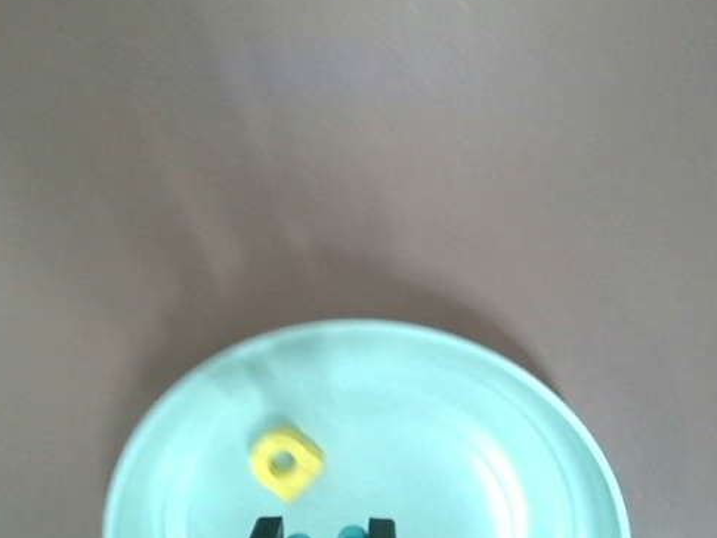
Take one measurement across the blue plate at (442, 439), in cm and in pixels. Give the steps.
Physical span: about 17.9 cm
Edge pixels: (122, 453), (621, 498)
Span in the image = sqrt((621 - 122)^2 + (498 - 453)^2) = 501 px
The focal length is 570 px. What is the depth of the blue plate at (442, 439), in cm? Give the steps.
Depth = focal length * physical span / span in the image = 570 * 17.9 / 501 = 20.4 cm
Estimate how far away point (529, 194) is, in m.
0.201
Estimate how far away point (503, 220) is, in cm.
20.4
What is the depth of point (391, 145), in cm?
19.9
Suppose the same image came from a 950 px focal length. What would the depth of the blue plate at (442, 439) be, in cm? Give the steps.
Depth = focal length * physical span / span in the image = 950 * 17.9 / 501 = 33.9 cm
